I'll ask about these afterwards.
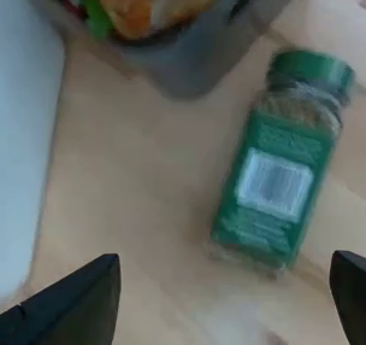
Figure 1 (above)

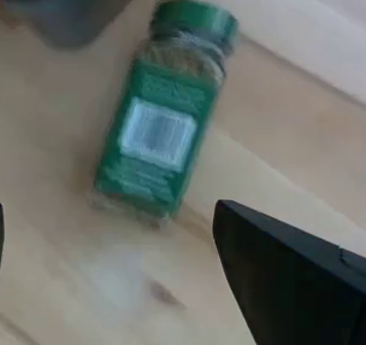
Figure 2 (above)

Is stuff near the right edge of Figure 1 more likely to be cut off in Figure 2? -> No
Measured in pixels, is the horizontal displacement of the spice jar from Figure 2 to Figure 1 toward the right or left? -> Right
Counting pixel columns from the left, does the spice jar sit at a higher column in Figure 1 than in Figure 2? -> Yes
